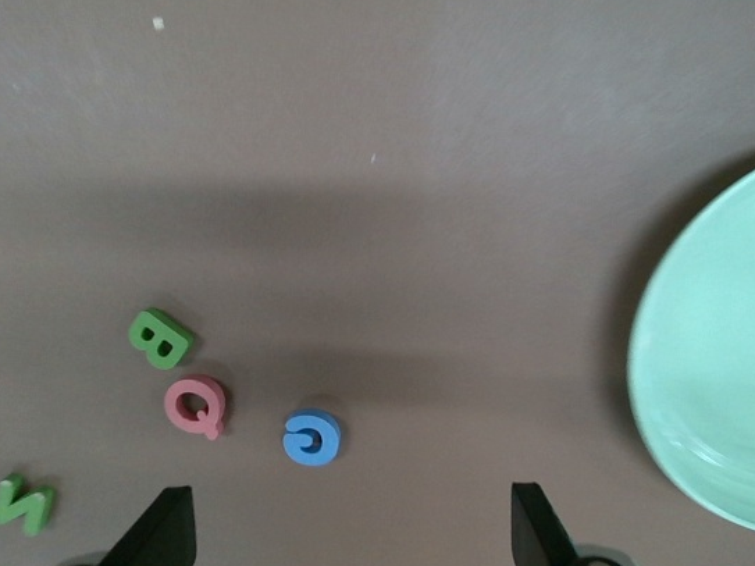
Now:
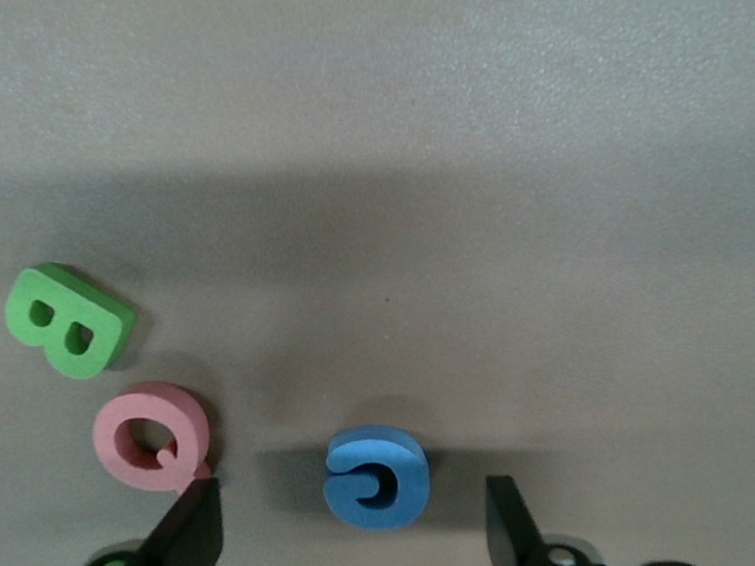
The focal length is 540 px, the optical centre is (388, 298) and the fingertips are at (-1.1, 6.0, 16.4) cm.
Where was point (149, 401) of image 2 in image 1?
[196, 384]
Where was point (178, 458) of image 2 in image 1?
[208, 416]
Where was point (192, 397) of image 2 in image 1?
[219, 385]
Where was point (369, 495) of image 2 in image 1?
[306, 445]
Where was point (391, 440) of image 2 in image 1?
[320, 417]
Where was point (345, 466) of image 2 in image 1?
[295, 428]
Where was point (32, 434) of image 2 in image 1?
[131, 395]
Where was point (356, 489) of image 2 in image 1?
[300, 442]
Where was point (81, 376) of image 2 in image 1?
[163, 367]
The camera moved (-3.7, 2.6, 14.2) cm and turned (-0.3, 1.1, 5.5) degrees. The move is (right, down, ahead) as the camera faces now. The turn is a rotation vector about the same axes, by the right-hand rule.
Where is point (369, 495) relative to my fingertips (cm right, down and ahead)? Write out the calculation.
Match in image 1: (306, 445)
Lens distortion: small
With the camera's turn undone = (306, 445) rotated by (0.3, -1.1, -5.5) degrees = (310, 450)
Disparity in x = 310 - 369 = -59 px
Pixels from centre = 310 - 388 = -78 px
Depth = (focal length * move right - pixels from centre * move ahead) / disparity = (540 * (-3.7) - (-78) * 14.2) / (-59) = (-1998 - (-1107.6)) / (-59) = -890.4 / (-59) = 15.1 cm
Right of the camera = (x - centre x) * depth / focal length = (369 - 388) * 15.1 / 540 = -0.5 cm
Down from the camera = (y - centre y) * depth / focal length = (495 - 298) * 15.1 / 540 = 5.5 cm
From the fingertips = (right, down, depth) - fingertips = (-0.5, 5.5, 15.1) - (-1.1, 6.0, 16.4) = (0.6, -0.5, -1.3) cm
Would closing now pinch that exact spot? yes
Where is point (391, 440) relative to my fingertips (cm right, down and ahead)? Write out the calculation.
Match in image 1: (320, 417)
Lens distortion: small
With the camera's turn undone = (320, 417) rotated by (0.3, -1.1, -5.5) degrees = (321, 421)
Disparity in x = 321 - 391 = -70 px
Pixels from centre = 321 - 388 = -67 px
Depth = (focal length * move right - pixels from centre * move ahead) / disparity = (540 * (-3.7) - (-67) * 14.2) / (-70) = (-1998 - (-951.4)) / (-70) = -1046.6 / (-70) = 15.0 cm
Right of the camera = (x - centre x) * depth / focal length = (391 - 388) * 15.0 / 540 = 0.1 cm
Down from the camera = (y - centre y) * depth / focal length = (440 - 298) * 15.0 / 540 = 3.9 cm
From the fingertips = (right, down, depth) - fingertips = (0.1, 3.9, 15.0) - (-1.1, 6.0, 16.4) = (1.2, -2.1, -1.4) cm
Would closing now pinch that exact spot? no
